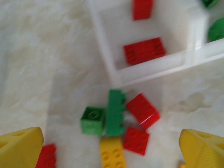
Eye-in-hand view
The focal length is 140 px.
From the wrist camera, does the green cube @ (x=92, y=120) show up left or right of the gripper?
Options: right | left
left
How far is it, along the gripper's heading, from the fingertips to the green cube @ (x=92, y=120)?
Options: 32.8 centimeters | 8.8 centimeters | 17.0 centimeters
8.8 centimeters
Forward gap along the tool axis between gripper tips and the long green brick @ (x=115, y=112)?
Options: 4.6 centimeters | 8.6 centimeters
8.6 centimeters
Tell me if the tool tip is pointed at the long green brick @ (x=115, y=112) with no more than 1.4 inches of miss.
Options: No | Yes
No
